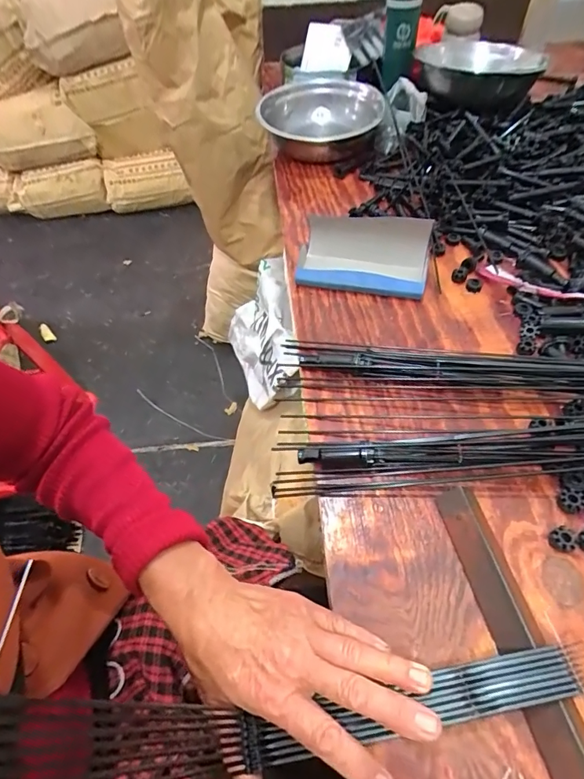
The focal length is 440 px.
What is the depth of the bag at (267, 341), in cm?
106.7
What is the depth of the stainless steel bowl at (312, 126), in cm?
83.0
